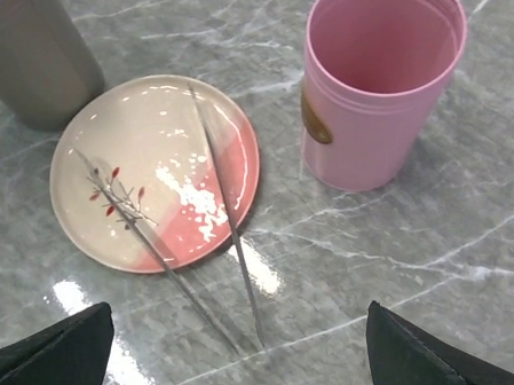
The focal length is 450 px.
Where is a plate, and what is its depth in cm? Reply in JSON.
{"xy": [141, 132], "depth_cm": 45.9}
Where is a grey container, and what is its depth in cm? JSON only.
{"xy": [18, 40], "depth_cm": 36.3}
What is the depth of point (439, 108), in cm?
45.2
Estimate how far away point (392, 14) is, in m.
0.337
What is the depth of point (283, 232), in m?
0.431
